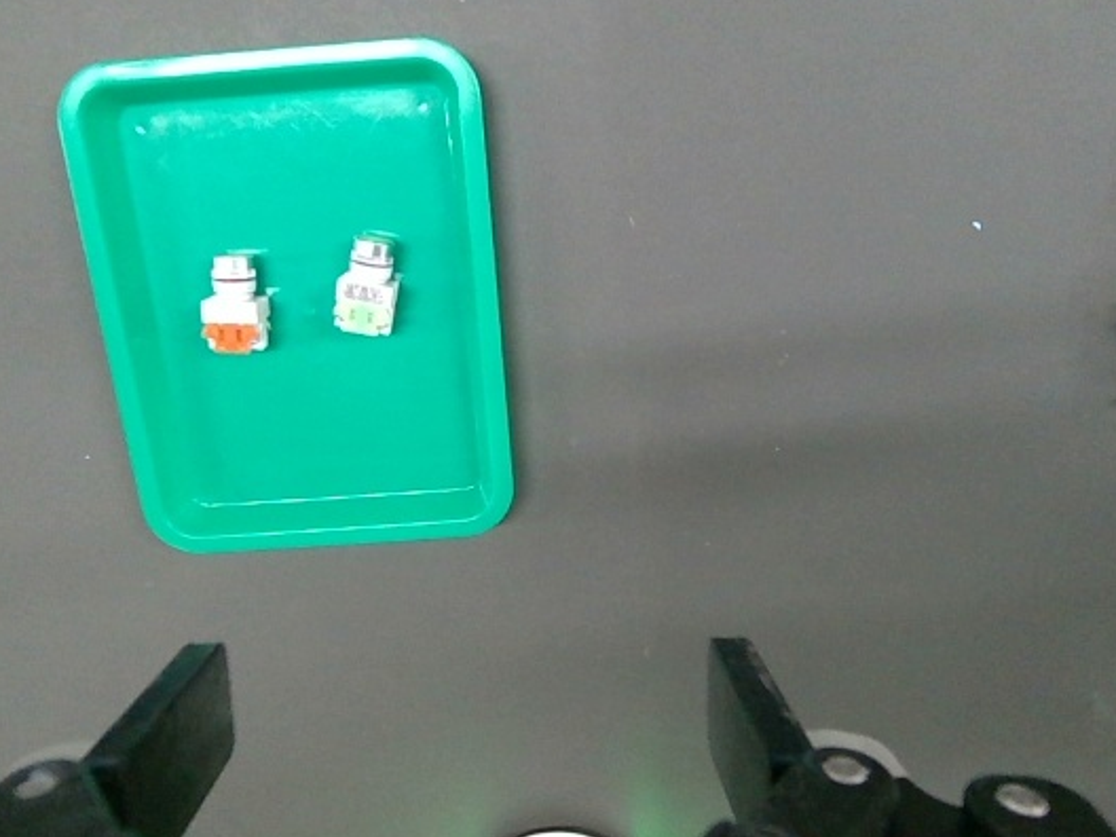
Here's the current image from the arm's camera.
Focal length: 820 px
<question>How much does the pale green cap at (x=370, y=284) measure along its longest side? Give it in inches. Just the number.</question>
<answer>2.5</answer>
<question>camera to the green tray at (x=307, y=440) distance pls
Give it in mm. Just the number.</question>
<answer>593</answer>
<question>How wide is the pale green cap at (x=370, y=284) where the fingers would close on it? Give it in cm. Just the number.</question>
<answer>4.1</answer>
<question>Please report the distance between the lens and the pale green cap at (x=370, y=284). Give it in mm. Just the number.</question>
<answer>534</answer>
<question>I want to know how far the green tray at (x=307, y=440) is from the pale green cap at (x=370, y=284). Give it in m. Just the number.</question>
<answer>0.134</answer>
